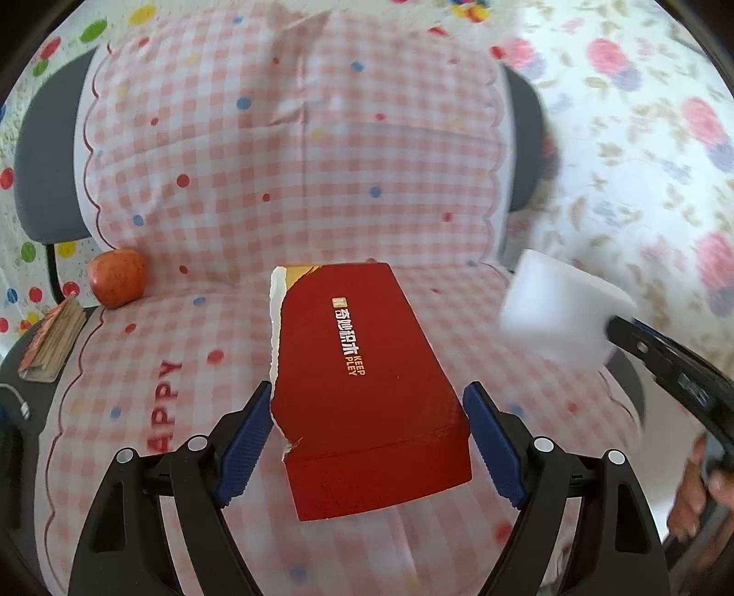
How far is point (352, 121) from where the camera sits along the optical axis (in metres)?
0.257

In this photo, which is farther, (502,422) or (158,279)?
(158,279)

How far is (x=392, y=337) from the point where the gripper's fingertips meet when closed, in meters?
0.027

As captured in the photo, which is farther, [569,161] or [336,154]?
[569,161]

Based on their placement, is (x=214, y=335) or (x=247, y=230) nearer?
(x=214, y=335)

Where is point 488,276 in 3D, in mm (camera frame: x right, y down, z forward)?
(175, -54, 390)

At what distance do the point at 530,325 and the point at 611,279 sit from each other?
0.479 metres

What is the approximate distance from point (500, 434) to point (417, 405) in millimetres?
40

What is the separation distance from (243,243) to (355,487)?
0.284m

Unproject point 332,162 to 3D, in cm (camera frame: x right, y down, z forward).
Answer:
(-4.1, -16.5, 27.8)

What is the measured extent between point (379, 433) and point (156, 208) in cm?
31.2

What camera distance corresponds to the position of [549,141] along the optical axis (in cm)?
46.7

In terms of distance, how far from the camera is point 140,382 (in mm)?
167

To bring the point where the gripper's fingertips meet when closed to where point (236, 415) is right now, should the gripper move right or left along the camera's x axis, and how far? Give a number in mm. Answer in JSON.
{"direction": "left", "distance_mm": 45}

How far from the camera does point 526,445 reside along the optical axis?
7.0 cm

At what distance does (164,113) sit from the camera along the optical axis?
0.572 feet

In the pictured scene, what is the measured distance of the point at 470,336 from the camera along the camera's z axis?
0.906ft

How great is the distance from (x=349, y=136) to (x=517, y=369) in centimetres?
29.9

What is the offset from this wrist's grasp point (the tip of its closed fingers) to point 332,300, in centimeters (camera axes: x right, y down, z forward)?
(-2.0, -4.2, 2.6)

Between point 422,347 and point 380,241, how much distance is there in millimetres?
254

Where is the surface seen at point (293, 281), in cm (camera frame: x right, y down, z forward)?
(-4.6, -1.8, 16.5)

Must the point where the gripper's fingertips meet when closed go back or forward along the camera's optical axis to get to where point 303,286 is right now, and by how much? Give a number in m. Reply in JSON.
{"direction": "forward", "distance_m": 0.032}

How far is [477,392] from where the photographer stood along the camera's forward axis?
0.101 metres

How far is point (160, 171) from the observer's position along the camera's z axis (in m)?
0.206

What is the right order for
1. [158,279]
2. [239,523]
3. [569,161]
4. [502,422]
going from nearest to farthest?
[502,422] → [239,523] → [158,279] → [569,161]

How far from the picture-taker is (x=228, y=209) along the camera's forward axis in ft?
0.856

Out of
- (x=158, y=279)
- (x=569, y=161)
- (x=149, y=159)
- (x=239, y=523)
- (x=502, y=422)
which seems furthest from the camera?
(x=569, y=161)
